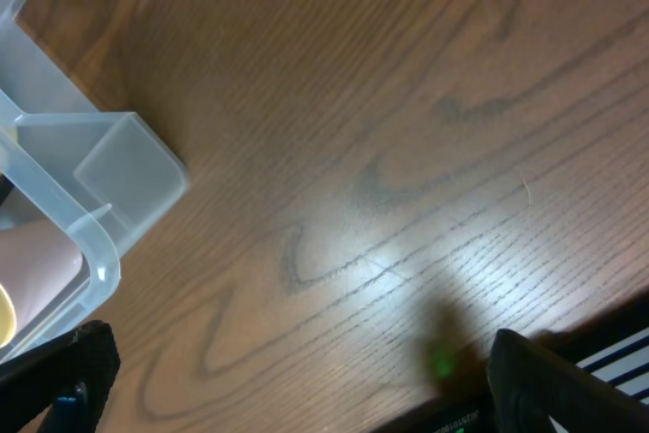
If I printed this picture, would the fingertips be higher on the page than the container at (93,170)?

no

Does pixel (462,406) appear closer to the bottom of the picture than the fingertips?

yes

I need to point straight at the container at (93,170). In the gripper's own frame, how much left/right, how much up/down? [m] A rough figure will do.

0.16m to the left and 0.02m down

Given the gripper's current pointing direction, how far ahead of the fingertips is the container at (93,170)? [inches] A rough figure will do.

9in

